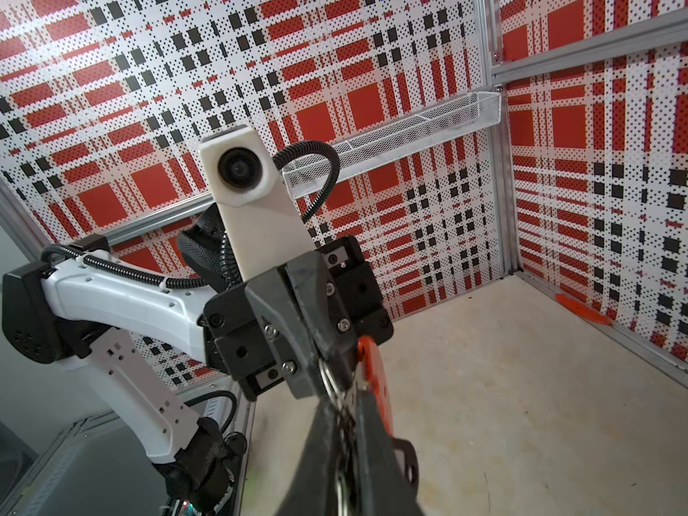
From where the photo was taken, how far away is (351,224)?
0.718 m

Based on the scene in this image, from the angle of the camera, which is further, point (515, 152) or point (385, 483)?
point (515, 152)

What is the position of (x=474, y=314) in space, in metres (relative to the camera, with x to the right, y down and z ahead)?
(0.311, 0.124, 0.686)

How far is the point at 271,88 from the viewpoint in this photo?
0.589 m

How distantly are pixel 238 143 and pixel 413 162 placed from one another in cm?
60.8

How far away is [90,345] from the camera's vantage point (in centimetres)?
35.0

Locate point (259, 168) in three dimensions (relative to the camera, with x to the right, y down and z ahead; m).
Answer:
(-0.045, -0.045, 0.154)

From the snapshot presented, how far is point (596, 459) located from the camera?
15.39 inches

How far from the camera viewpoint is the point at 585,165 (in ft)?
1.712

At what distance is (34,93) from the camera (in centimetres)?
53.7

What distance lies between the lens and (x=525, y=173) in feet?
2.182

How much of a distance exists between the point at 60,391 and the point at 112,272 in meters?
0.772

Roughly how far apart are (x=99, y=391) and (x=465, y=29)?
0.864m

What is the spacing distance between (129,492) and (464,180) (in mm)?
972

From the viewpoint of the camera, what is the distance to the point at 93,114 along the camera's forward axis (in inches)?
22.06

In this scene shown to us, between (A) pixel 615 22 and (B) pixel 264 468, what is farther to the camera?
(B) pixel 264 468

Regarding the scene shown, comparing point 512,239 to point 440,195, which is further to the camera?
point 512,239
